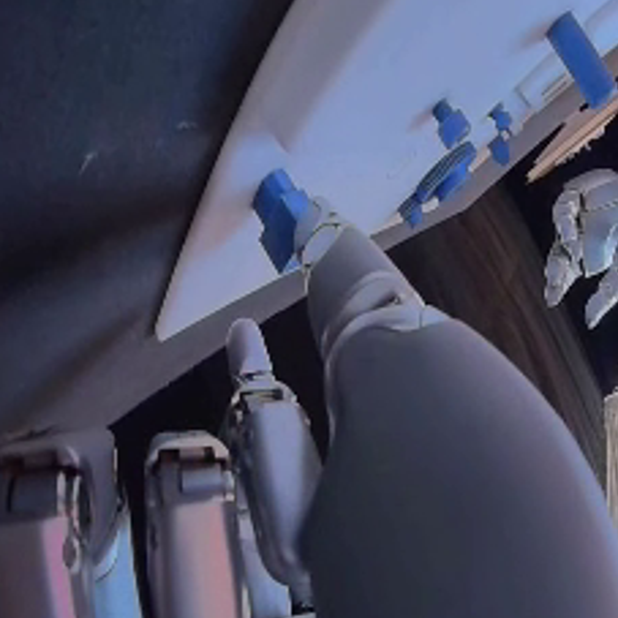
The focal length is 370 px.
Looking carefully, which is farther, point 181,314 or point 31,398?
point 181,314

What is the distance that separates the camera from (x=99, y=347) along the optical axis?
0.164 metres

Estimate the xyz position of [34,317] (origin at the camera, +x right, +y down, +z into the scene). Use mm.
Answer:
(-95, -2, 109)

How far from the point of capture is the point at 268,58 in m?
0.098

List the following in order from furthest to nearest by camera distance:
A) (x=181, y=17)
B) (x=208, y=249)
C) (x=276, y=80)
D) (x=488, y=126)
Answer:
1. (x=488, y=126)
2. (x=208, y=249)
3. (x=276, y=80)
4. (x=181, y=17)

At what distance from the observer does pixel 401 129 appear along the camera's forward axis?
0.163 m

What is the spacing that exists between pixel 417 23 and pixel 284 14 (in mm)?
37

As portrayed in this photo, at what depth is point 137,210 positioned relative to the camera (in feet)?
0.377

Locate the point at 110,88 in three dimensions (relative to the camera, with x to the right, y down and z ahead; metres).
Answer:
(-0.045, -0.041, 0.074)

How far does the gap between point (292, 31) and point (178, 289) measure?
11.4 cm

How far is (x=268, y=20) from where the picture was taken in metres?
0.089

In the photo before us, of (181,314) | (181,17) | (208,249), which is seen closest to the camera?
(181,17)

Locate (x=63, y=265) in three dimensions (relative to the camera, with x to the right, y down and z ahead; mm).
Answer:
(-78, -14, 105)

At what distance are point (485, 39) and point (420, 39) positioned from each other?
43 millimetres

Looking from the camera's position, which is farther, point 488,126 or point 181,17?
point 488,126

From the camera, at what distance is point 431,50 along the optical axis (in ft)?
0.367

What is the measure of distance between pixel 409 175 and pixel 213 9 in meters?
0.192

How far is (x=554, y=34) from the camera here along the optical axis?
0.421 ft

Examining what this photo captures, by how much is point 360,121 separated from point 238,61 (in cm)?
5.4

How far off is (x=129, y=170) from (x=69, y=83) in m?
0.034

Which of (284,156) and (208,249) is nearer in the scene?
(284,156)

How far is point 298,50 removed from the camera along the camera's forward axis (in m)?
0.093

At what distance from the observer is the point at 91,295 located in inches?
5.09
